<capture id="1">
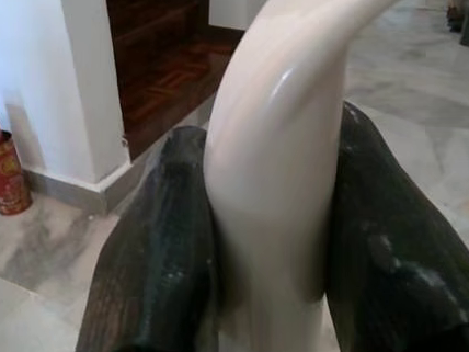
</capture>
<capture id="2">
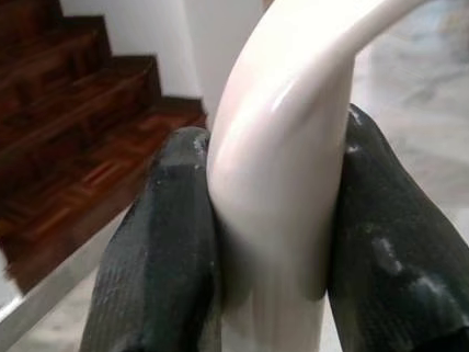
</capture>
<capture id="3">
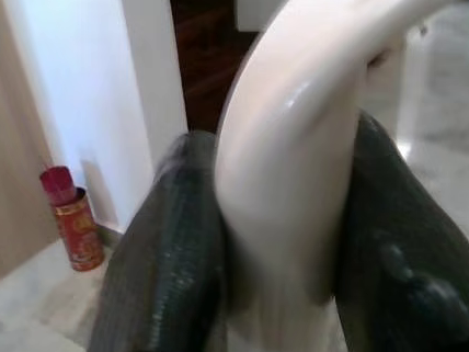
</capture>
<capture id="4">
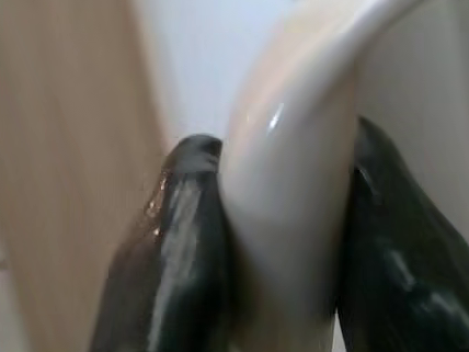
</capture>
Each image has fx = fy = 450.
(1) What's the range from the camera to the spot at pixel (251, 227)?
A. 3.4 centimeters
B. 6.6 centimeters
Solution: B
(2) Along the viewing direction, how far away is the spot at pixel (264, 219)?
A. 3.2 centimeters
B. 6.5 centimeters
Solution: B
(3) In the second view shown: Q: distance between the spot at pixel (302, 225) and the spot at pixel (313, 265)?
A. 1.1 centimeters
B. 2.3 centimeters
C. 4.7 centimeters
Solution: A
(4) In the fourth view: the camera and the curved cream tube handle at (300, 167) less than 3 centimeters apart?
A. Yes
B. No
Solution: B
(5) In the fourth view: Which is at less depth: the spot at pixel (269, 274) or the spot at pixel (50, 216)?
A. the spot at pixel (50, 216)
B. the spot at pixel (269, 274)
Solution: B
